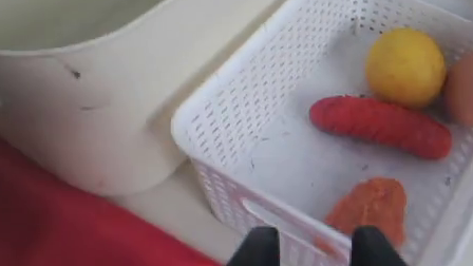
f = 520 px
### Seen from the wrist camera, if a straight sideways move brings the gripper against the sausage, which side of the sausage, left or right, stays untouched?
right

### If you push the lemon toward the centre of the photo, on which side of it are you, right or left?
right

### Suppose the planner mirrors the frame horizontally. Which side, right or left, holds the sausage?
left

### If the camera swivels sideways, in which direction, right or left, does the lemon get centred before it is lost?
right

